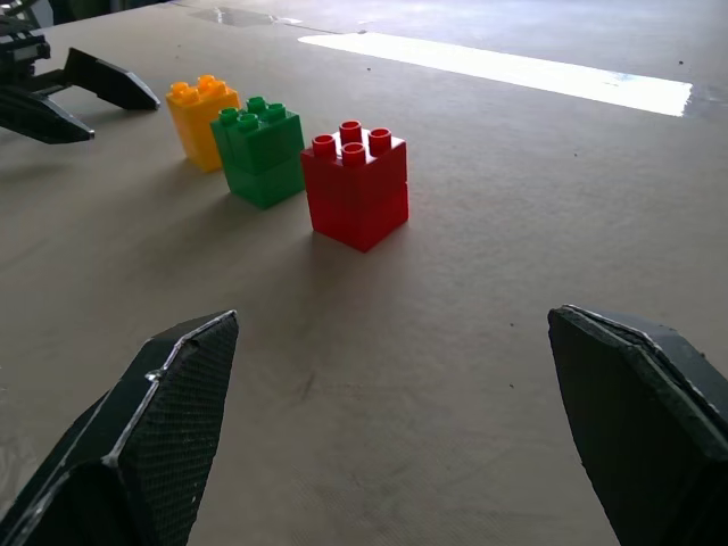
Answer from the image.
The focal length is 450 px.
Estimate depth: the spot at pixel <197, 122>.
a: 167 millimetres b: 112 millimetres c: 248 millimetres
Answer: c
When you look at this picture and think about how far things are from the camera, which would you say is nearer, the spot at pixel <165, 168> or the spot at pixel <532, 264>?
a: the spot at pixel <165, 168> b: the spot at pixel <532, 264>
Answer: b
Quick sanity check: the spot at pixel <109, 74> more than 800 millimetres out from the camera?
a: Yes b: No
Answer: b
The spot at pixel <571, 24> further away than the spot at pixel <191, 377>?
a: Yes b: No
Answer: a
please estimate depth for the spot at pixel <477, 223>
a: 771 millimetres b: 201 millimetres c: 394 millimetres
Answer: b
How much distance lies between the spot at pixel <109, 74> and the spot at pixel <532, 264>, point to point?
a: 330 millimetres b: 579 millimetres c: 188 millimetres
Answer: a
Between the spot at pixel <571, 24> and the spot at pixel <477, 223>, what's the distance?
a: 1340 millimetres b: 668 millimetres c: 2689 millimetres d: 333 millimetres
Answer: d
Measure how far the spot at pixel <191, 377> and the spot at pixel <165, 168> are from each other.
a: 227 millimetres b: 147 millimetres
Answer: a
